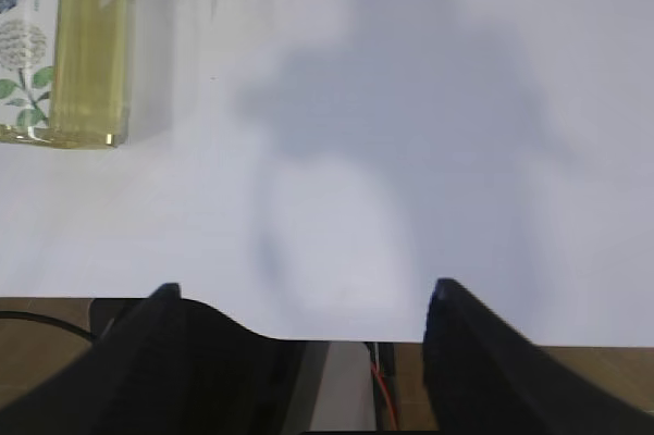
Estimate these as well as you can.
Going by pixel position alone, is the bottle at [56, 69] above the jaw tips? yes
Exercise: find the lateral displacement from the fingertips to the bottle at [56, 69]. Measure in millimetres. 118 left
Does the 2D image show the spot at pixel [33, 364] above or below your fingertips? below
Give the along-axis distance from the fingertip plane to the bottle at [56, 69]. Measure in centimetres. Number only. 16.9
